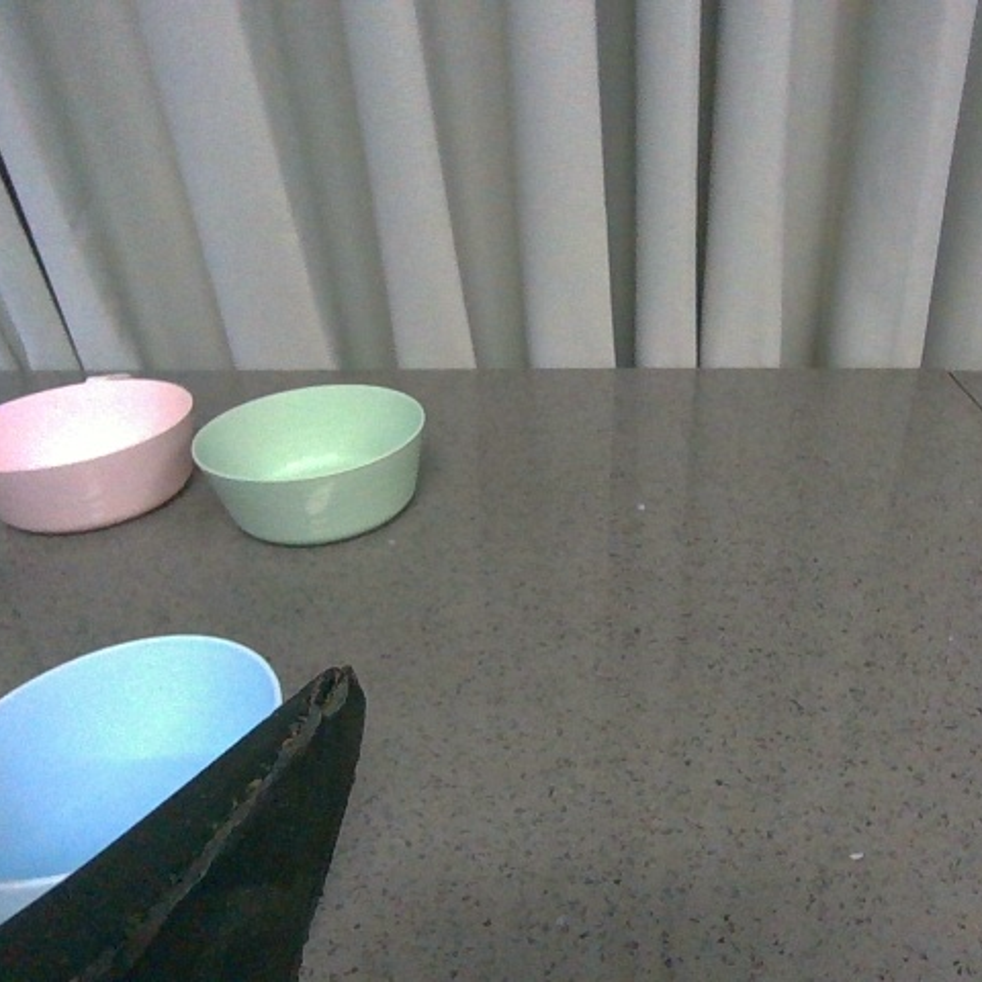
Query: If the gripper sweeps from the far right of the camera view to the far left, does it pass the blue cup before or after passing its current position?
Result: after
Query: From the camera's perspective, if the gripper moves sideways to knock the blue cup aside, is the gripper side farthest from the blue cup its left or right?
Result: right
Query: Is the claim 'the pink bowl @ (99,475) is not on the right side of the photo' correct?
Result: yes
